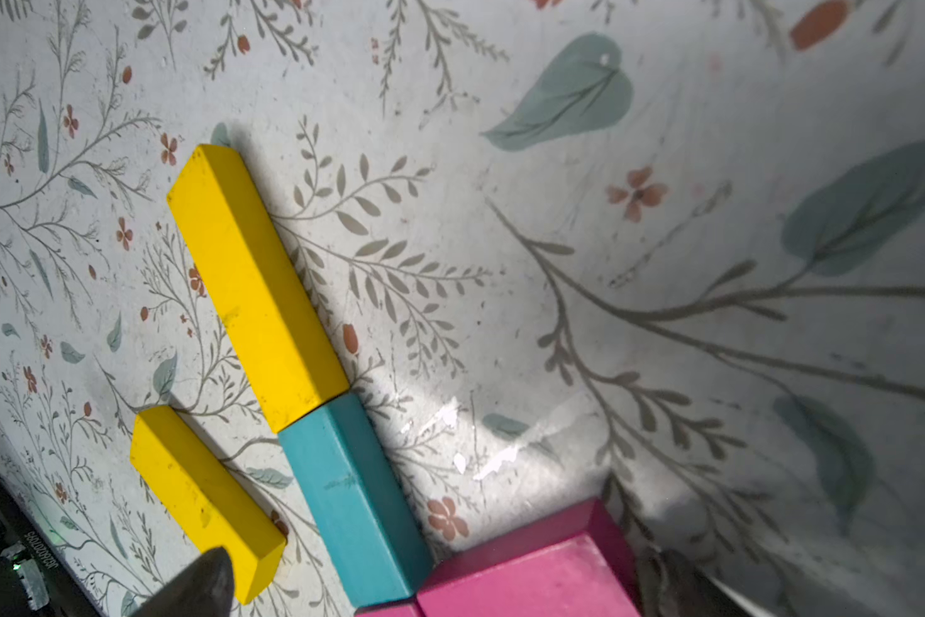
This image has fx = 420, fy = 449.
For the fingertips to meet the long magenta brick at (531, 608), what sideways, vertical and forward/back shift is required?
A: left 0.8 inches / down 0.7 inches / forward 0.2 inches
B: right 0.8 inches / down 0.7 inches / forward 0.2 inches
B
